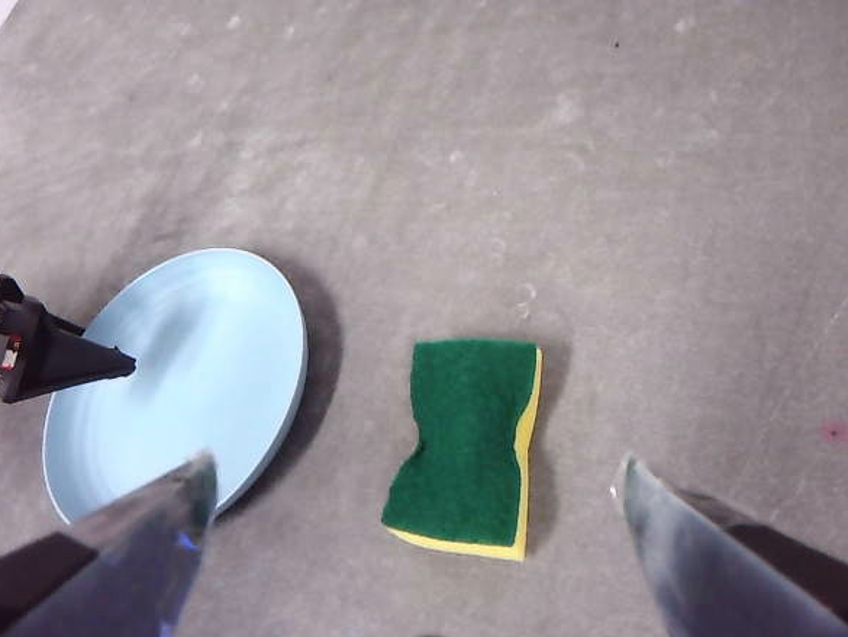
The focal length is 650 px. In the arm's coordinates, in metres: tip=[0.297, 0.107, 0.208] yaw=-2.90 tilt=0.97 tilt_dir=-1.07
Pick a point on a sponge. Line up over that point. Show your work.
Sponge: at (460, 492)
Where the gripper would land: (575, 624)
Offset right in the picture ≈ -0.041 m
Offset up in the picture ≈ 0.052 m
Picture right, in the arm's axes = (cos(yaw), sin(yaw)) = (cos(-2.90), sin(-2.90)) = (-0.971, -0.239)
Picture up, in the arm's axes = (-sin(yaw), cos(yaw)) = (0.239, -0.971)
Move = offset right * picture right + offset up * picture up = -0.041 * (-0.971, -0.239) + 0.052 * (0.239, -0.971) = (0.052, -0.041) m
New position = tip + move = (0.297, 0.107) + (0.052, -0.041) = (0.349, 0.066) m
Distance to move = sqrt(0.052^2 + (-0.041)^2) = 0.066 m
Lined up to begin with (within 0.02 m)? 0.066 >= 0.02, so no
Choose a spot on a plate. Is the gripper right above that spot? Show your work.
Plate: at (209, 322)
Where the gripper would land: (575, 624)
Offset right in the picture ≈ -0.227 m
Offset up in the picture ≈ 0.203 m
Picture right, in the arm's axes = (cos(yaw), sin(yaw)) = (cos(-2.90), sin(-2.90)) = (-0.971, -0.239)
Picture up, in the arm's axes = (-sin(yaw), cos(yaw)) = (0.239, -0.971)
Move = offset right * picture right + offset up * picture up = -0.227 * (-0.971, -0.239) + 0.203 * (0.239, -0.971) = (0.269, -0.143) m
New position = tip + move = (0.297, 0.107) + (0.269, -0.143) = (0.566, -0.036) m
Distance to move = sqrt(0.269^2 + (-0.143)^2) = 0.305 m
Lined up (within 0.02 m)? 0.305 >= 0.02, so no
